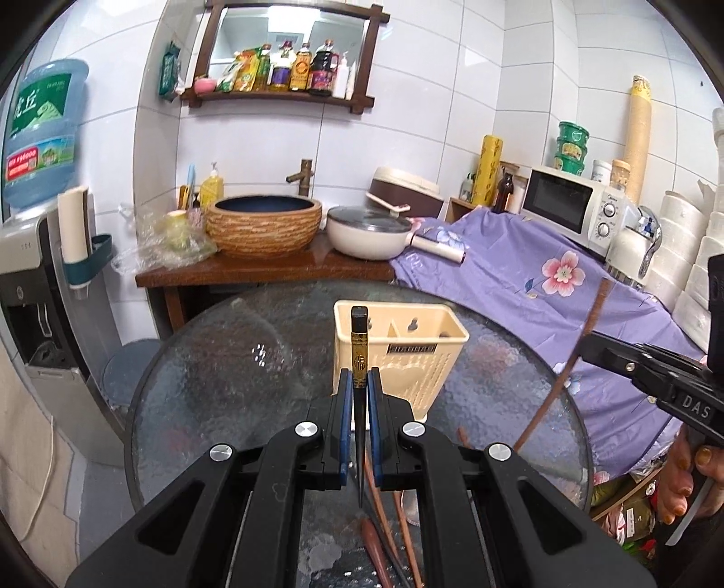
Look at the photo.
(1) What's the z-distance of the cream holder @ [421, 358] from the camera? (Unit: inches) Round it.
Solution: I'd estimate 11in.
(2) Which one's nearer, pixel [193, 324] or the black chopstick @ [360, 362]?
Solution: That would be the black chopstick @ [360, 362].
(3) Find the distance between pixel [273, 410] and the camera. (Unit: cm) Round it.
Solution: Pixel [273, 410] sits about 35cm away.
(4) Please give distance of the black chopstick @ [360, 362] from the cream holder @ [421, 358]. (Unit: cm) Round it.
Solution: It comes to 19cm.
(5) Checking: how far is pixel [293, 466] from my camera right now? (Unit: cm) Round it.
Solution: Somewhere near 6cm.
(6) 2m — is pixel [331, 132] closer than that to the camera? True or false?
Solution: true
